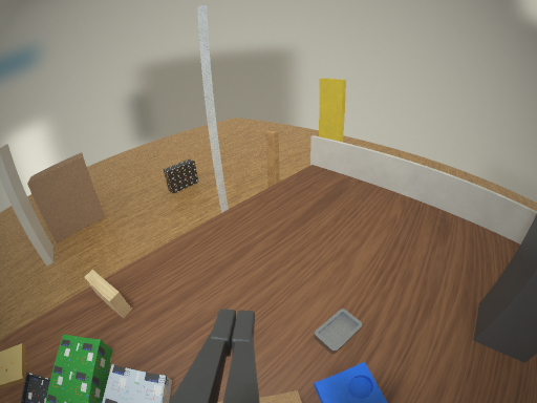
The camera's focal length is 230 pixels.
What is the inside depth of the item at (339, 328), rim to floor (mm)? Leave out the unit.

11

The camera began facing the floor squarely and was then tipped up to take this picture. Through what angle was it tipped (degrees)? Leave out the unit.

59

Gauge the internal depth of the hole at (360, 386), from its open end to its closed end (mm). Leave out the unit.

12

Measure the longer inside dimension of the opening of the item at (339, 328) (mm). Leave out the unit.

72

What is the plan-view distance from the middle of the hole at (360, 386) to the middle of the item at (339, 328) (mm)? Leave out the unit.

125

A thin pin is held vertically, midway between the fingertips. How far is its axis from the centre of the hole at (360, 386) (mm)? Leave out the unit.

152

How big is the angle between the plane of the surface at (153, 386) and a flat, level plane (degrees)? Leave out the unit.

0

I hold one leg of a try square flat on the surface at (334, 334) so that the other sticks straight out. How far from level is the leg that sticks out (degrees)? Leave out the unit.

90

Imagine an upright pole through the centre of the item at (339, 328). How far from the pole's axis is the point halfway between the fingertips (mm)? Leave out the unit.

201

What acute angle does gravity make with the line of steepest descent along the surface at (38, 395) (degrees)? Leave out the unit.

90

